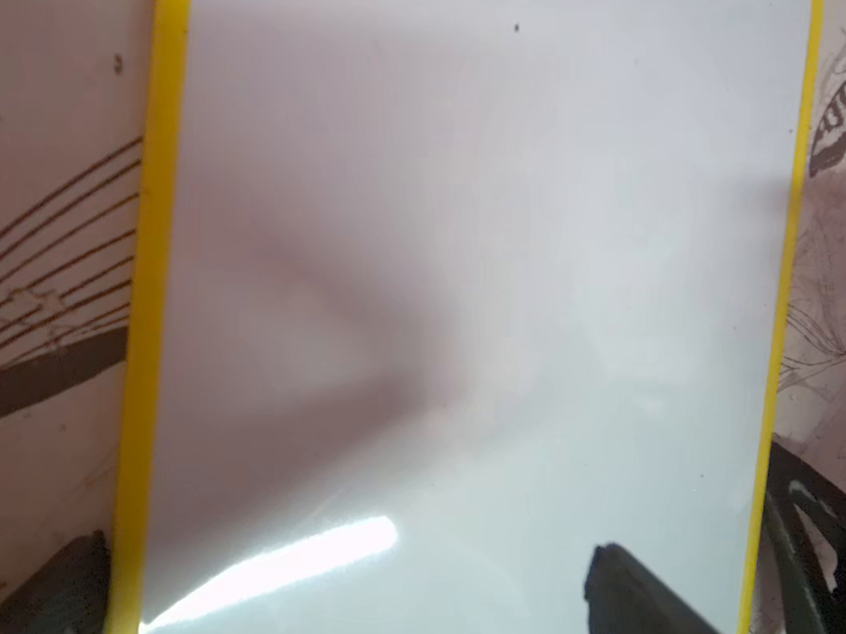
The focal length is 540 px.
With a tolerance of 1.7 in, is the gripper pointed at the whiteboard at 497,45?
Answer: No
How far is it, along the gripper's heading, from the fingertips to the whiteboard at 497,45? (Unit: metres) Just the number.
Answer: 0.070
